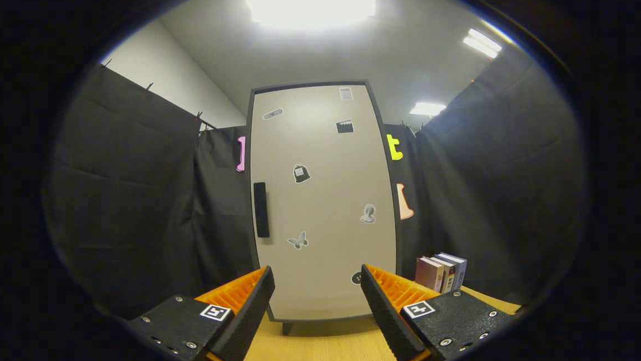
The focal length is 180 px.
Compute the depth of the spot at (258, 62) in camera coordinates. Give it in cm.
157.2 cm
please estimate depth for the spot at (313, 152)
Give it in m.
0.438 m
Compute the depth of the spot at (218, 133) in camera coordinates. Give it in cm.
130.3 cm
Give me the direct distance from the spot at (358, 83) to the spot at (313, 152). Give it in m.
0.304 m
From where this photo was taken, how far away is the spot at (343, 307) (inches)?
13.9 in
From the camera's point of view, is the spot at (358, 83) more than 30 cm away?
yes
